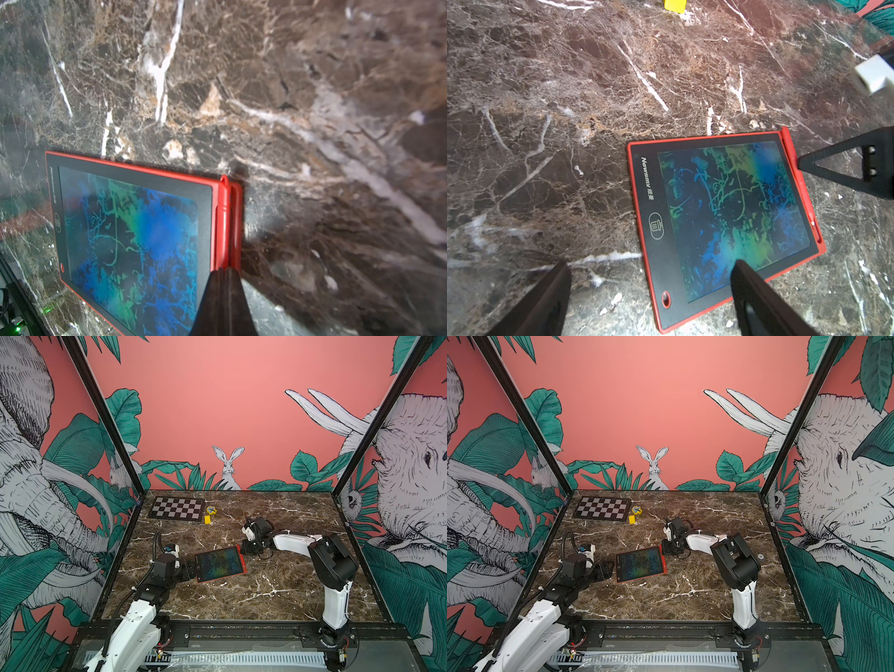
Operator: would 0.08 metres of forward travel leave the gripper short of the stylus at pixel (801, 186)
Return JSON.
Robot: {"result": true}
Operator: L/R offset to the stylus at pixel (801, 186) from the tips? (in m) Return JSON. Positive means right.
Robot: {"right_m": 0.187}
